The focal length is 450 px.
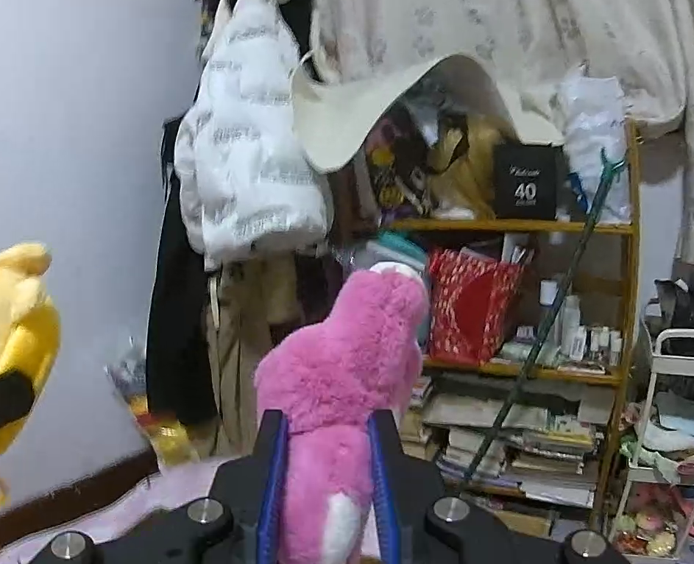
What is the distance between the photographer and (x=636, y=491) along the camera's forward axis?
2.831 ft

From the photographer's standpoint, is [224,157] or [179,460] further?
[179,460]

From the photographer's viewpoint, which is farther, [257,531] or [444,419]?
[444,419]

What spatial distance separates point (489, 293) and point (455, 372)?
0.229m

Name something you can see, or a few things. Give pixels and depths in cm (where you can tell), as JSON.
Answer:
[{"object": "pink bear plush", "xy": [348, 378], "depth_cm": 11.9}, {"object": "white jacket", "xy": [249, 172], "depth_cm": 83.3}, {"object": "white trolley", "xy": [675, 437], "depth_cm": 67.9}, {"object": "cluttered wooden shelf", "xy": [536, 334]}]

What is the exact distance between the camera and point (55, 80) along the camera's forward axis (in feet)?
3.196

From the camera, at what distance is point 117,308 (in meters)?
1.170

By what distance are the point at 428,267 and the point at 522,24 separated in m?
0.785

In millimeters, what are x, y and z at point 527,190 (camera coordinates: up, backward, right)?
(199, -909, 387)

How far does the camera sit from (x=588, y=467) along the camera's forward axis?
0.926 metres

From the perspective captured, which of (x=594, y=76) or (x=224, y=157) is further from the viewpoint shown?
(x=594, y=76)

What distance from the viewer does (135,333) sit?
3.987 ft

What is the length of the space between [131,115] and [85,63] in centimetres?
22.4

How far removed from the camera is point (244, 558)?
0.064 m

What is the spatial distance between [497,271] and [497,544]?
0.939m

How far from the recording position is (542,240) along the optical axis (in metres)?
1.146

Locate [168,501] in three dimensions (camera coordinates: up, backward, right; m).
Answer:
(-0.288, -0.515, -0.235)

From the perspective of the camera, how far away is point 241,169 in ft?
2.741
